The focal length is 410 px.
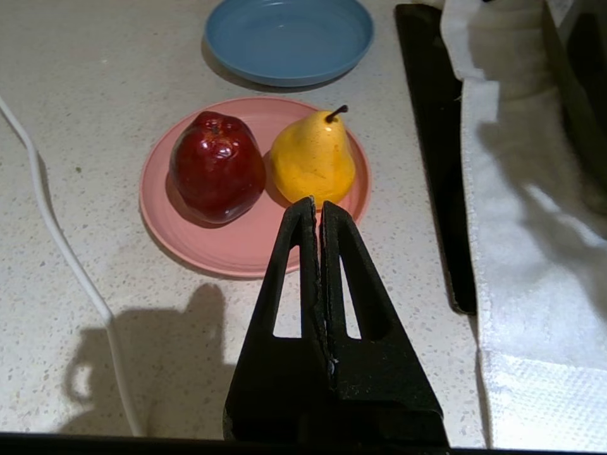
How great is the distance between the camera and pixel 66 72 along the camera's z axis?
0.40m

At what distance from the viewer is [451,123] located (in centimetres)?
40.2

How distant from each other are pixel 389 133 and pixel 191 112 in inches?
7.50

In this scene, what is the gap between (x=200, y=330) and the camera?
10.58 inches

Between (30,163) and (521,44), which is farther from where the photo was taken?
(521,44)

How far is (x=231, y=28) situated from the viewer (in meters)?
0.46

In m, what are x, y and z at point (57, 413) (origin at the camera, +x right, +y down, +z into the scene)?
(-0.149, 0.113, 0.232)

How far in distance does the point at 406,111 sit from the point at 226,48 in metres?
0.20

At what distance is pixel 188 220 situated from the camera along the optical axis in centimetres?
30.8

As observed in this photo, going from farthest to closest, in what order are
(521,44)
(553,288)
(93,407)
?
1. (521,44)
2. (553,288)
3. (93,407)

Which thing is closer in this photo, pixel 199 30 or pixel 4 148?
pixel 4 148

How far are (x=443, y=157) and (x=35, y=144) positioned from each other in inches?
14.45

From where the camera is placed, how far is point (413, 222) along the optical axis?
340mm

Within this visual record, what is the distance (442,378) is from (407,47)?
1.173 feet

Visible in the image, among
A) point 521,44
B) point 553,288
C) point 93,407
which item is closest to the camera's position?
point 93,407

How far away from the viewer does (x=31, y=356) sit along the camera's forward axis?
24.9cm

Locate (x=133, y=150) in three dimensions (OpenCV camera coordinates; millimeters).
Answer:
(-152, -68, 353)

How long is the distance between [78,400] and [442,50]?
0.48m

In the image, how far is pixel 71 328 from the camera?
0.26 metres

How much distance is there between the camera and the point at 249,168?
0.27m

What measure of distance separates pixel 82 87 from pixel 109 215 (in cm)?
16.9

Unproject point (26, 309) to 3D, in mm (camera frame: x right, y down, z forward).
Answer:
(-192, 57, 265)

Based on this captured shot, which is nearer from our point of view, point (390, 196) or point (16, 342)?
point (16, 342)
